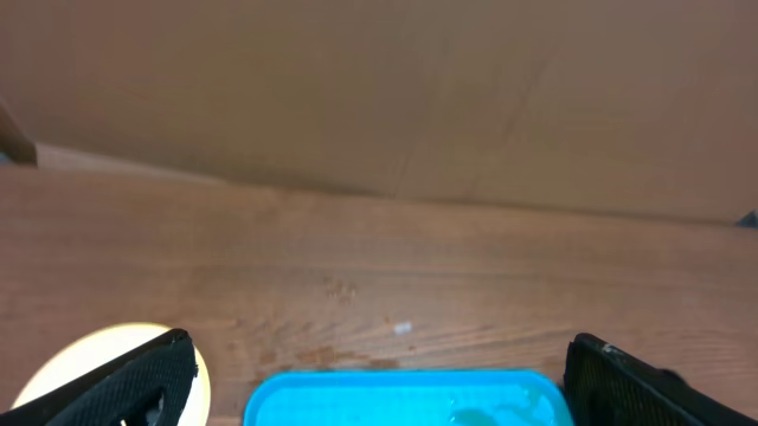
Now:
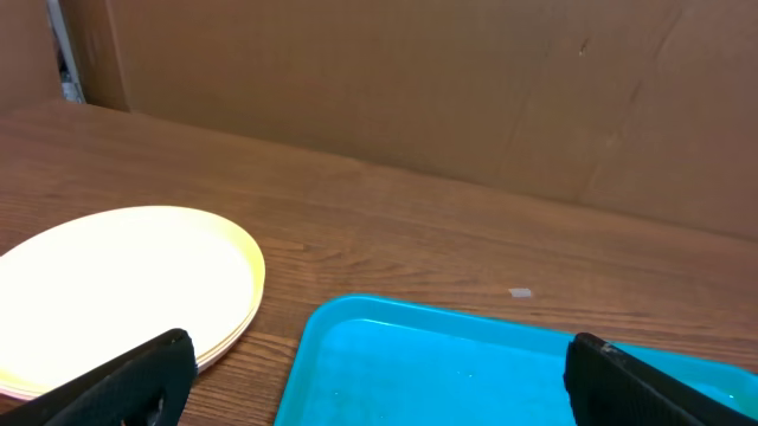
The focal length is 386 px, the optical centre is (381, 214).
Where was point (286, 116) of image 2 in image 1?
[198, 156]
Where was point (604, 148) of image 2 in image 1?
[486, 167]
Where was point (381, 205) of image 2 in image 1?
[297, 251]
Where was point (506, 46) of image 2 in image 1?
[394, 102]
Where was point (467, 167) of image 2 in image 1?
[372, 185]
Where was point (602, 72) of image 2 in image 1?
[480, 117]
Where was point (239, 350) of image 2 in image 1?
out of view
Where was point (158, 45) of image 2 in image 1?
[43, 99]
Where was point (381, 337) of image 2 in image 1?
[299, 401]
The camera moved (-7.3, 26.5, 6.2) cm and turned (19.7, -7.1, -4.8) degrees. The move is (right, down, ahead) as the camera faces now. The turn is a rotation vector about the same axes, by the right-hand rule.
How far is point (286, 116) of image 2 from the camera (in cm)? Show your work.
Match in image 1: (198, 156)
Lens distortion: small
Corrected for the turn = (198, 156) rotated by (-19.7, 7.1, 4.8) degrees = (253, 277)
Parallax in y = 277 - 116 = 161 px
Pixels from centre = 277 - 214 = 63 px
Depth = (focal length * move down - pixels from centre * move ahead) / parallax = (386 * 26.5 - 63 * 6.2) / 161 = (10229 - 390.6) / 161 = 9838.4 / 161 = 61.1 cm
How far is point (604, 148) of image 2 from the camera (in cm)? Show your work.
Match in image 1: (486, 167)
Lens distortion: small
Corrected for the turn = (486, 167) rotated by (-19.7, 7.1, 4.8) degrees = (541, 314)
Parallax in y = 314 - 148 = 166 px
Pixels from centre = 314 - 214 = 100 px
Depth = (focal length * move down - pixels from centre * move ahead) / parallax = (386 * 26.5 - 100 * 6.2) / 166 = (10229 - 620) / 166 = 9609 / 166 = 57.9 cm
